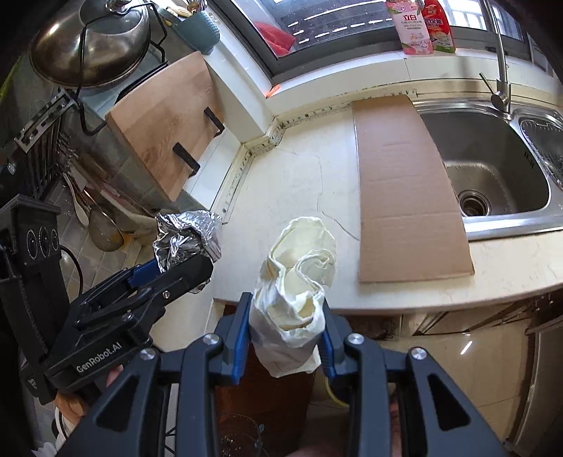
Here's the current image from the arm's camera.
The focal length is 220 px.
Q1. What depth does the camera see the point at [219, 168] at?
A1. Around 51.8 cm.

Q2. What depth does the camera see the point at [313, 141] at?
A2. Around 49.4 cm.

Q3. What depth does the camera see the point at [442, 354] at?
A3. Around 62.2 cm.

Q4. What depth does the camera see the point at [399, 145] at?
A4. Around 34.3 cm.

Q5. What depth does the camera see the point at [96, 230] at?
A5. Around 46.7 cm.

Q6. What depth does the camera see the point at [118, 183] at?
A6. Around 40.0 cm.

